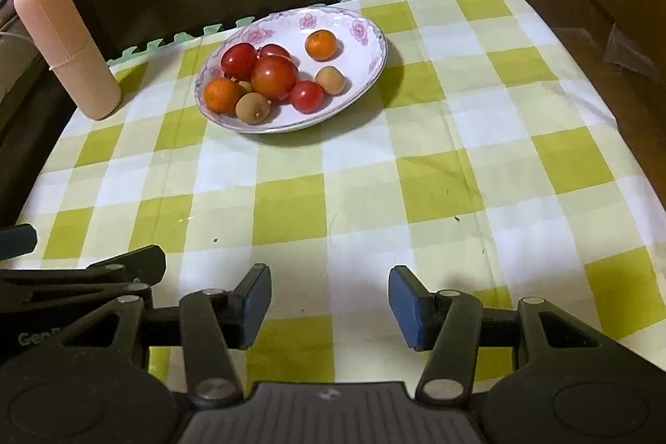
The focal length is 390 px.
**Question:** Would a person facing the camera need to reach to their left to get the orange at (222, 93)?
Options: no | yes
**Answer:** no

**Question:** To slide the orange at (222, 93) to the horizontal centre of the photo, which way should it move, left or right?
Options: left | right
**Answer:** right

